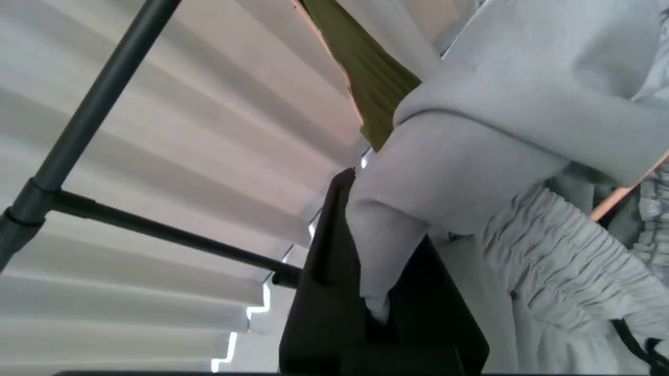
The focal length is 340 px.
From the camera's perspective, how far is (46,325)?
1.13m

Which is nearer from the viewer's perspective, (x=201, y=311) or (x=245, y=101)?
(x=245, y=101)

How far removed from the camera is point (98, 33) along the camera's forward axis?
83.7 cm

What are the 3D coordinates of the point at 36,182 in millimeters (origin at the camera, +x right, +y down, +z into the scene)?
(-308, -7, 347)

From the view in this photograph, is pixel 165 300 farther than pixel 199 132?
Yes

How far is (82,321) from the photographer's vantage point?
118.0 cm

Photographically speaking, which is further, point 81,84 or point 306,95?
point 306,95

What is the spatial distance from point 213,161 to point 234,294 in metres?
0.67

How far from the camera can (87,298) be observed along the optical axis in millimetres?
1170

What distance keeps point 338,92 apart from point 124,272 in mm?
1039

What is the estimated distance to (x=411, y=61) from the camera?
1.34m

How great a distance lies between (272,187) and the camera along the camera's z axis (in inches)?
56.33

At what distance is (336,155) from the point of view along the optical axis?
4.847 ft

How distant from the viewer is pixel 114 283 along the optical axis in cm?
119.5

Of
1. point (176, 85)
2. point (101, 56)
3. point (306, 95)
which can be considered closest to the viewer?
point (101, 56)

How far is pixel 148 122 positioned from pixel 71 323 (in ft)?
2.52

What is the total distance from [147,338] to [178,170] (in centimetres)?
74.6

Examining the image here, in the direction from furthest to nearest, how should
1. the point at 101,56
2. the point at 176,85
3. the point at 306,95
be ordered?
the point at 306,95 → the point at 176,85 → the point at 101,56

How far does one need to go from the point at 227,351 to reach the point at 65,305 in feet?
2.59

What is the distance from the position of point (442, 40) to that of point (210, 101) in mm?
1015

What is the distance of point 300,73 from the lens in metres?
1.21

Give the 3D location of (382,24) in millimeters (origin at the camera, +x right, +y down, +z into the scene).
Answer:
(179, -595, 1216)

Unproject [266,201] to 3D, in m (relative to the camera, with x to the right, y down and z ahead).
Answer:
(-0.286, 0.052, 1.458)
